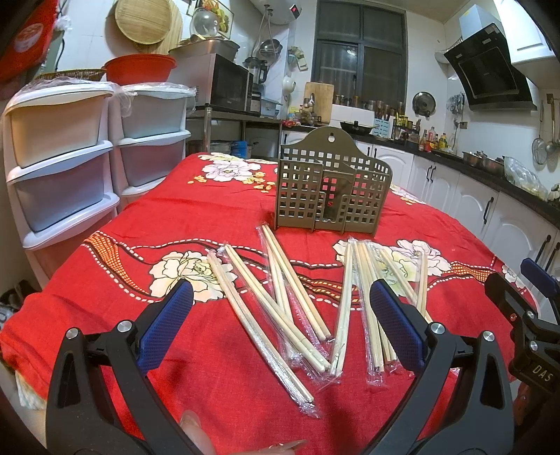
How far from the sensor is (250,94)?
3.766ft

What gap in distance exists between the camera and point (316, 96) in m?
2.08

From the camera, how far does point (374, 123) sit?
205.3 centimetres

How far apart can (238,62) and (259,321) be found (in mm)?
2000

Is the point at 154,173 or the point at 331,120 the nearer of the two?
the point at 154,173

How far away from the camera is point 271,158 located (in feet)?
6.18

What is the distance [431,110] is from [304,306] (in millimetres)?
2680

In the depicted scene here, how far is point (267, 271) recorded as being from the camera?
0.24 metres

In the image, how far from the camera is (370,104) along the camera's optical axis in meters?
2.04

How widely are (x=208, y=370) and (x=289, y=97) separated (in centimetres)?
255.1

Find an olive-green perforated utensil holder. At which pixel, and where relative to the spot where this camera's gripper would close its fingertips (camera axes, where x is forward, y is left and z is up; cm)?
[330,186], offset (18.8, -7.8, 9.2)

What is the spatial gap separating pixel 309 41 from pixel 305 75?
491 millimetres

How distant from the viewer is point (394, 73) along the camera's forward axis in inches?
71.50

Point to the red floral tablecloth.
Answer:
(105, 291)

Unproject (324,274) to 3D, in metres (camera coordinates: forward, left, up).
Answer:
(0.233, -0.051, -0.057)

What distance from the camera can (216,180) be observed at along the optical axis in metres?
0.53

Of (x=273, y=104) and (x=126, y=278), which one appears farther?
(x=273, y=104)

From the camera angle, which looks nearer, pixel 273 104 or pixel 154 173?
pixel 154 173

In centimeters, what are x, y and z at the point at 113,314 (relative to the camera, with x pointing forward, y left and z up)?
(14.3, 15.5, -8.4)
